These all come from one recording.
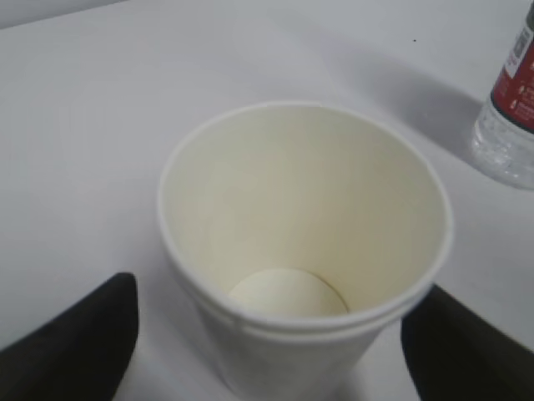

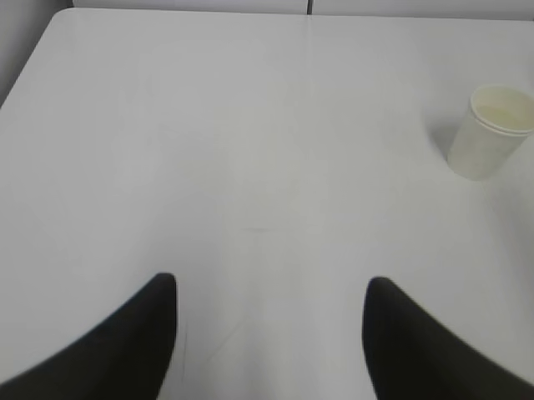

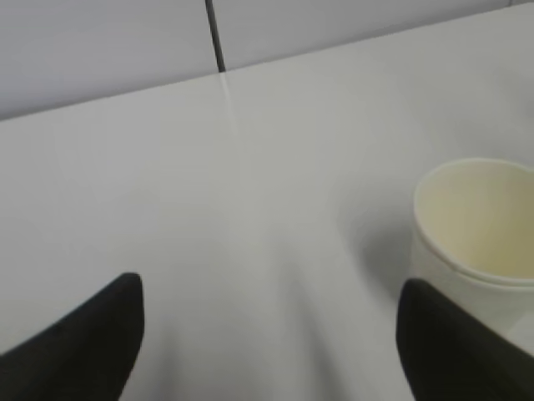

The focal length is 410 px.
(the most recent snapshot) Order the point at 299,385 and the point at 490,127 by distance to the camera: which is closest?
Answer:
Looks like the point at 299,385.
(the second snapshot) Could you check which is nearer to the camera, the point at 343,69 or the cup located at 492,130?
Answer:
I'd say the cup located at 492,130.
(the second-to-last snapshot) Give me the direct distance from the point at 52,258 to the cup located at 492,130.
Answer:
~16.8 inches
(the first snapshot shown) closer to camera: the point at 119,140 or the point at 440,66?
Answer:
It's the point at 119,140.
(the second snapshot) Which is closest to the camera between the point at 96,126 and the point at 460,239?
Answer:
It's the point at 460,239.
